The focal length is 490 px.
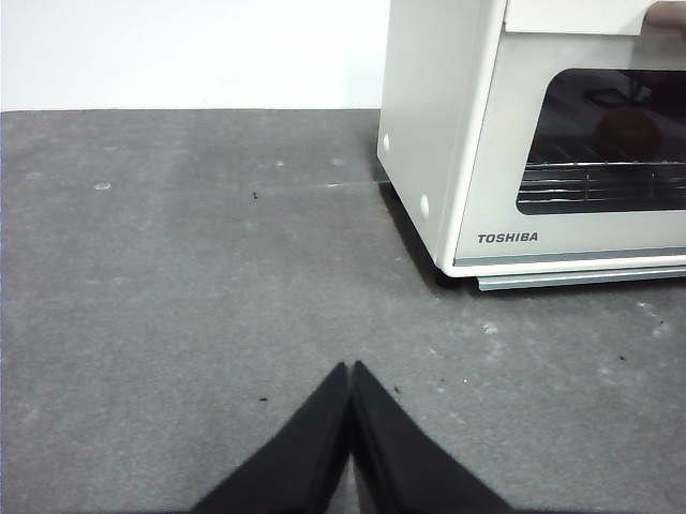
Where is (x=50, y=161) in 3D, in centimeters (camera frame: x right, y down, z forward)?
(-32.2, -10.4, 52.4)

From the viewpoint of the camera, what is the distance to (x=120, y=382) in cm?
27.3

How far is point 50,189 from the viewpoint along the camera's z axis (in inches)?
18.41

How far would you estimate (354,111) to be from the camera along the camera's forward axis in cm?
72.7

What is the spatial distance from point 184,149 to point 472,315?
0.397 meters

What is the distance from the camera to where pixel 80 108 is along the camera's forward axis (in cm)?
67.0

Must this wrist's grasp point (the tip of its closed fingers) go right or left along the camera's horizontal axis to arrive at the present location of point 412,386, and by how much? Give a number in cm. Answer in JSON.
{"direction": "right", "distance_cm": 3.4}

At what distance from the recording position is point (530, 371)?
11.60 inches

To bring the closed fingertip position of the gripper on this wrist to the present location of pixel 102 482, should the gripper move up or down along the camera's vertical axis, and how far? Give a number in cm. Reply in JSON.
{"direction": "down", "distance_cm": 7.3}

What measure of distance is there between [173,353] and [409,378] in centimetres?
14.2

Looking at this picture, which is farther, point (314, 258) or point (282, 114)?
point (282, 114)

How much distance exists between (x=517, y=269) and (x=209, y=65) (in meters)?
0.528

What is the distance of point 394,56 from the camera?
0.408 m

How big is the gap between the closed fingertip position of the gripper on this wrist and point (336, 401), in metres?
0.025

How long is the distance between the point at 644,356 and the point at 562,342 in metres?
0.050

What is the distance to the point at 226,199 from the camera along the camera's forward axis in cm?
46.7

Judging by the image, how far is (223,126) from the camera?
2.096 feet

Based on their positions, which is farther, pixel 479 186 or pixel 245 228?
pixel 245 228

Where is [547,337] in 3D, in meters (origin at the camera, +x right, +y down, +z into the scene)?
(0.128, 0.053, 0.320)

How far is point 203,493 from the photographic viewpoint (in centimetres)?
22.1

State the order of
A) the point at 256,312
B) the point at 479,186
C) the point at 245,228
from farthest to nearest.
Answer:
the point at 245,228
the point at 256,312
the point at 479,186

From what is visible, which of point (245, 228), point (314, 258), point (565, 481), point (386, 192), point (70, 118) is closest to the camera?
point (565, 481)

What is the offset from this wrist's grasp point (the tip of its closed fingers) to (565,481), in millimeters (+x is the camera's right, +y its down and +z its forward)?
(101, 77, 111)

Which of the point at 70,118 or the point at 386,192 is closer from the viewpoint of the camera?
the point at 386,192

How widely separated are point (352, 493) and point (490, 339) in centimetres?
14.0

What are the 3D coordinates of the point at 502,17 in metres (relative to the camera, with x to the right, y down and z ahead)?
(0.073, -0.117, 0.237)

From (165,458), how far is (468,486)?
0.207m
